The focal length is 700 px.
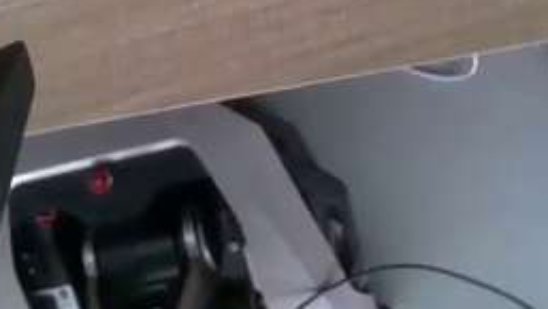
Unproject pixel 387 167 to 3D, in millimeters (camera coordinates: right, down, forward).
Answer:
(172, 18, 1084)

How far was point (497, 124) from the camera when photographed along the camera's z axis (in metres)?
1.042

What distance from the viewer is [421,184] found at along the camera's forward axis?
3.560 feet

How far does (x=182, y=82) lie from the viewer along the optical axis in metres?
0.317

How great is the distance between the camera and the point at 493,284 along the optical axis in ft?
3.686

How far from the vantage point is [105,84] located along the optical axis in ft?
1.054

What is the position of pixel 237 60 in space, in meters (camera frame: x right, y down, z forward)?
(-0.017, -0.042, 0.311)

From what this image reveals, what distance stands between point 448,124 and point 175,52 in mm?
799

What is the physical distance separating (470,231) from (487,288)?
0.104 meters

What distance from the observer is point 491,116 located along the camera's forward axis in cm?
103.9

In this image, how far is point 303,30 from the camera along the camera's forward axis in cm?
30.5

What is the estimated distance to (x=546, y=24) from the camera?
0.296 m

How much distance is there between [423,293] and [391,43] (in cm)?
89.5

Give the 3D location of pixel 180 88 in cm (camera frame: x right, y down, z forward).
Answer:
(-4.3, -3.1, 31.9)

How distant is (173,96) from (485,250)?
0.884m

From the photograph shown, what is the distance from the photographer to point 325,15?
0.991 ft

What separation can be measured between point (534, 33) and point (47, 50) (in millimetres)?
216
